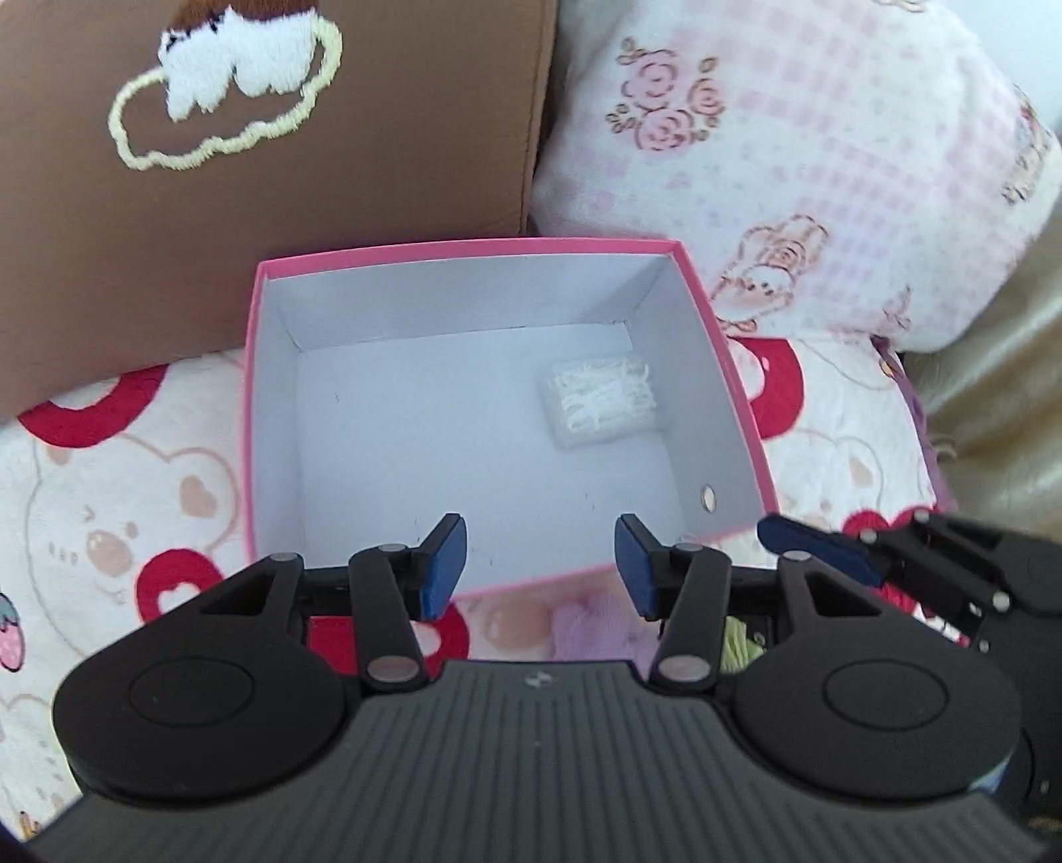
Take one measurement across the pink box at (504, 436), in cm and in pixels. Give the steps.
Actual size: about 22.6 cm
Endpoints: (488, 240), (517, 584)
Apparent size = sqrt((517 - 488)^2 + (584 - 240)^2) = 345 px
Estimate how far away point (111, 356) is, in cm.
27.9
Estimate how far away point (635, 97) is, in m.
0.260
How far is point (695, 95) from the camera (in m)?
0.249
